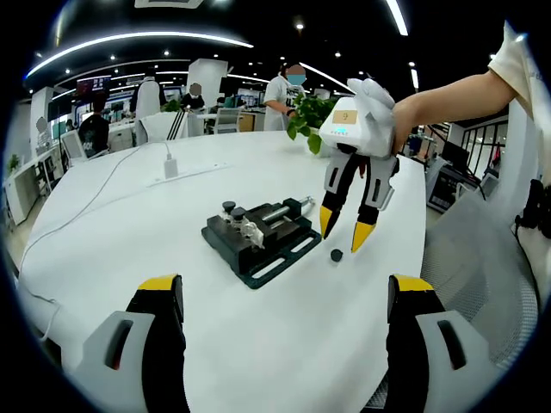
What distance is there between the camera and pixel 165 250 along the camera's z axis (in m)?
0.220

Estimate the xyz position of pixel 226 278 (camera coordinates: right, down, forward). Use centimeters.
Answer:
(-6.9, 9.7, 20.4)

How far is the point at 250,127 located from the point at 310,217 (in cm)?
473.1

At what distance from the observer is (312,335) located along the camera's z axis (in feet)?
0.486

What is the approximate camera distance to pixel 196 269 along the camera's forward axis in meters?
0.205

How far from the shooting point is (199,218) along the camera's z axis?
30.2 centimetres

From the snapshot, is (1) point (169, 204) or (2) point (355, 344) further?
(1) point (169, 204)

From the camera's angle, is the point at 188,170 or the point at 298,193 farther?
the point at 188,170

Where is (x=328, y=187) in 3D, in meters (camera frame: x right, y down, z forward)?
(0.062, -0.018, 0.241)

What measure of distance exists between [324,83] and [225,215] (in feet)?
20.857

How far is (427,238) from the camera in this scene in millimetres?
318

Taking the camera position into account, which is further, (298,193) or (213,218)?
(298,193)

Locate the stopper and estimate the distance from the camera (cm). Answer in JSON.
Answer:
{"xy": [336, 255], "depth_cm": 25.0}

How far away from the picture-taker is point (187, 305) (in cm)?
15.7

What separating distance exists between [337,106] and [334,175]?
97mm

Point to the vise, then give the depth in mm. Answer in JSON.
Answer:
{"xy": [259, 237], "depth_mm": 219}

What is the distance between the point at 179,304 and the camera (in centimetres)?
8.2

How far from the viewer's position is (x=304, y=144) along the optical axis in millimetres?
1029

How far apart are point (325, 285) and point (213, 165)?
0.490 meters
